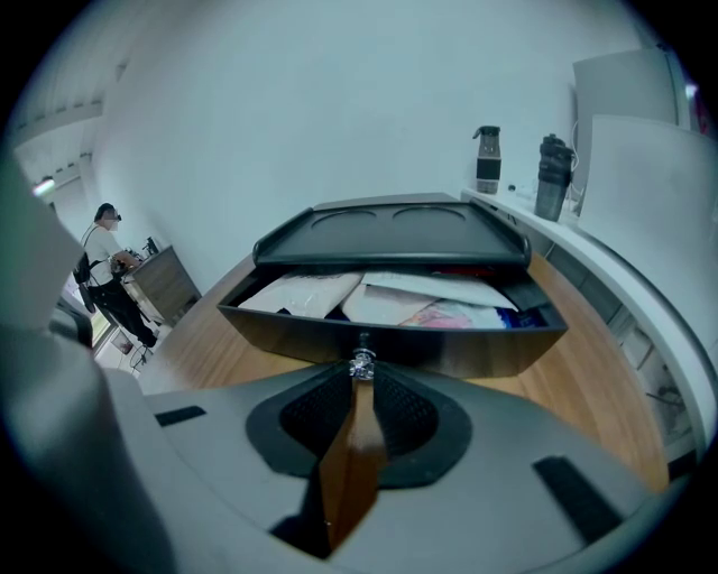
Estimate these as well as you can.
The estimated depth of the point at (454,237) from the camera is 13 centimetres.
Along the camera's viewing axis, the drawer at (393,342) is 11 centimetres out.
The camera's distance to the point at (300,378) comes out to 8 centimetres.
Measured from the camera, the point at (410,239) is 14 centimetres away.
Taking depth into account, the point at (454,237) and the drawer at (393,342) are 10 centimetres apart.
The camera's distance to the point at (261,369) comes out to 13 centimetres.
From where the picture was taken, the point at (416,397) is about 7 centimetres away.
